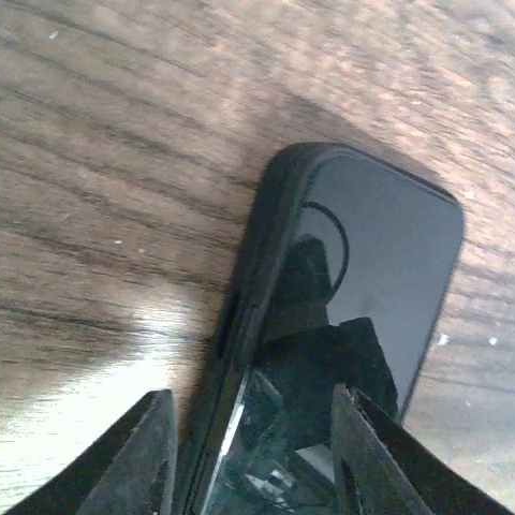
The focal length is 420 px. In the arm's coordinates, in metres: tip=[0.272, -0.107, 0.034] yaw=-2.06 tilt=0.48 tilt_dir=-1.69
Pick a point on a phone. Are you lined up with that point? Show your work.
Phone: pixel (348, 254)
Going straight down, the gripper lands at: (225, 379)
Gap right in the picture: about 0.036 m
Gap up in the picture: about 0.030 m
Picture right, in the arm's axes = (cos(yaw), sin(yaw)) = (cos(-2.06), sin(-2.06)) = (-0.470, -0.883)
Picture up, in the arm's axes = (-sin(yaw), cos(yaw)) = (0.883, -0.470)
Move = gap right * picture right + gap up * picture up = 0.036 * (-0.470, -0.883) + 0.030 * (0.883, -0.470) = (0.010, -0.046) m
Goal = tip + move = (0.272, -0.107) + (0.010, -0.046) = (0.282, -0.153) m
Distance to move = sqrt(0.010^2 + (-0.046)^2) = 0.047 m
Lined up (within 0.02 m)? 0.047 >= 0.02, so no
